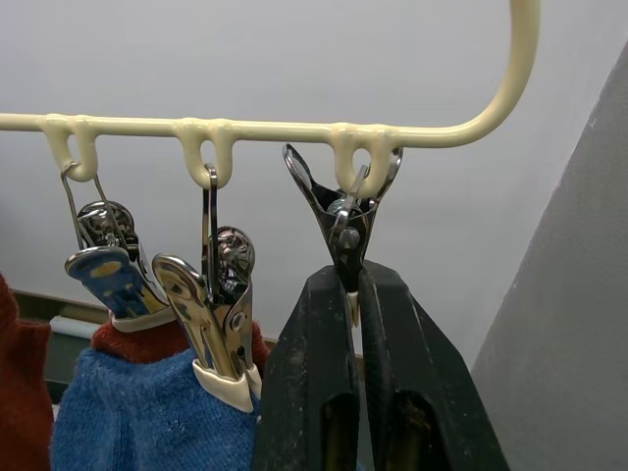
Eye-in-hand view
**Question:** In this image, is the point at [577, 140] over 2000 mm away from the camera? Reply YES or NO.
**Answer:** NO

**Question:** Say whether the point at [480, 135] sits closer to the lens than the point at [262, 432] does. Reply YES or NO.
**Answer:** NO

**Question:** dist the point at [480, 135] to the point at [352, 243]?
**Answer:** about 40 mm

